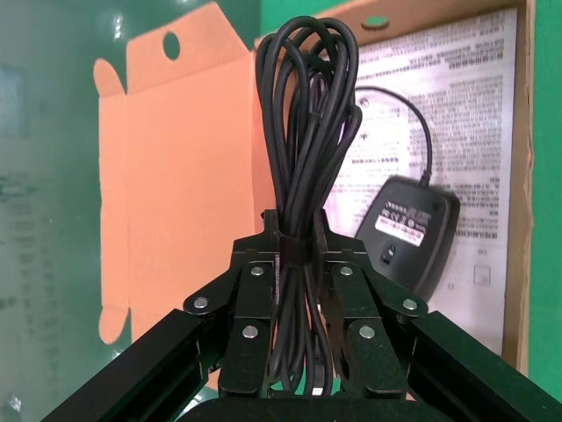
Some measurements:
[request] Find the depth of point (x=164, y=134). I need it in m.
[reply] 0.376 m or so.
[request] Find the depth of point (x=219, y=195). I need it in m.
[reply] 0.329 m or so.
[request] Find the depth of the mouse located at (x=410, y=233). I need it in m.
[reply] 0.254 m or so.
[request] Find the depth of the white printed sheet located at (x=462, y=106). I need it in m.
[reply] 0.246 m or so.
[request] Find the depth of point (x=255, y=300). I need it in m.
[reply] 0.106 m or so.
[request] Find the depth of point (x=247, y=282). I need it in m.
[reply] 0.116 m or so.
